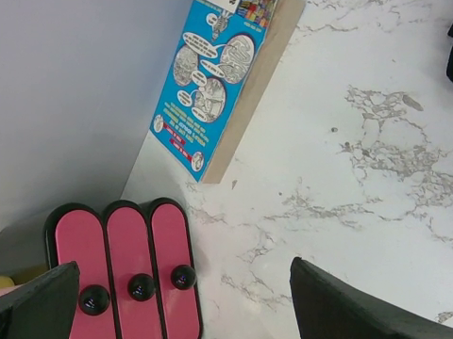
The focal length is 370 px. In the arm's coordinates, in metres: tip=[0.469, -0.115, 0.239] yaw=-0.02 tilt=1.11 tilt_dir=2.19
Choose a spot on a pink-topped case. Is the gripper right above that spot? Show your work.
Pink-topped case: at (126, 295)
Where the gripper would land: (399, 230)
Gap right in the image ≈ -0.230 m
Gap up in the image ≈ -0.080 m
Image right, in the arm's axes = (cos(yaw), sin(yaw)) = (cos(-0.02), sin(-0.02)) = (1.000, -0.020)
Image up, in the arm's axes = (-sin(yaw), cos(yaw)) = (0.020, 1.000)
Move = gap right × image right + gap up × image up = -0.230 × (1.000, -0.020) + (-0.080) × (0.020, 1.000) = (-0.232, -0.075) m
Target = tip + move = (0.469, -0.115) + (-0.232, -0.075) = (0.237, -0.190) m
Distance to move = √((-0.232)² + (-0.075)²) = 0.244 m
Lined up (within 0.02 m)? 0.244 ≥ 0.02, so no
